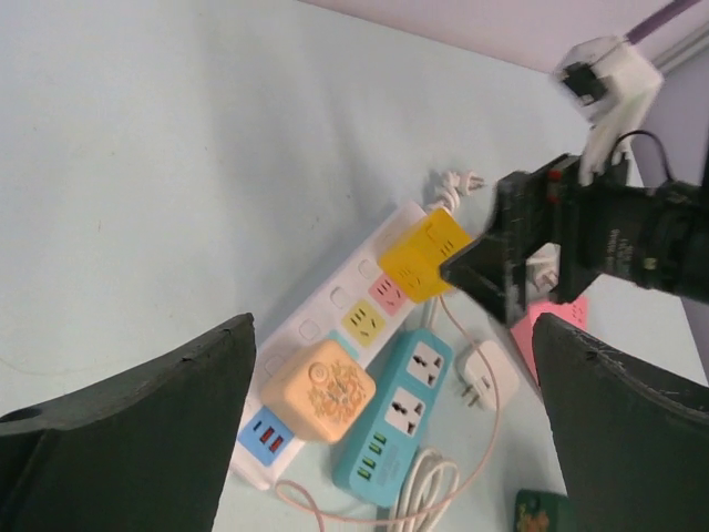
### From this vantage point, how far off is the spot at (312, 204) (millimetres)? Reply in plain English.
The camera sees the spot at (312, 204) at a depth of 485mm.

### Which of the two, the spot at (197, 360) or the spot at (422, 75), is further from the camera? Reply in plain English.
In terms of distance to the camera, between the spot at (197, 360) and the spot at (422, 75) the larger belongs to the spot at (422, 75).

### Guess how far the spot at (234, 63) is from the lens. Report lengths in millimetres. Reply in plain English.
The depth at the spot at (234, 63) is 496mm.

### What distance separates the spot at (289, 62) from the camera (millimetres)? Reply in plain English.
Seen from the camera, the spot at (289, 62) lies at a depth of 528mm.

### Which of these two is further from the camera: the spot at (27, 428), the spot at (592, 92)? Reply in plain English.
Out of the spot at (27, 428) and the spot at (592, 92), the one further from the camera is the spot at (592, 92).

